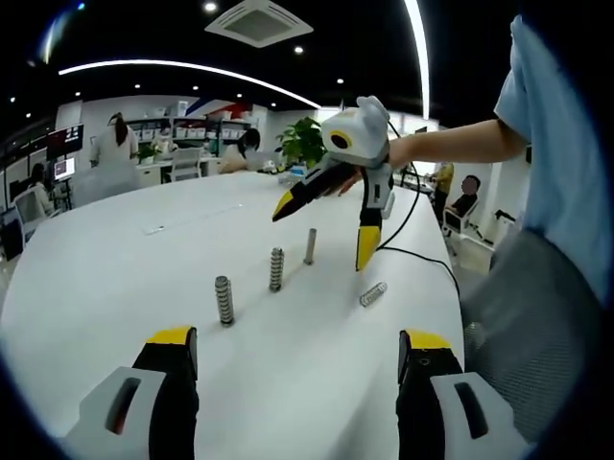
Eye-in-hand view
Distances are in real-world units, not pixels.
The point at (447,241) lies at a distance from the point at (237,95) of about 666.2 centimetres.
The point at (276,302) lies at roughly 23.4 centimetres from the camera.
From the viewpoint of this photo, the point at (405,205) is 90.0 centimetres away.
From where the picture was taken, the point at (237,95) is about 493.0 centimetres away.
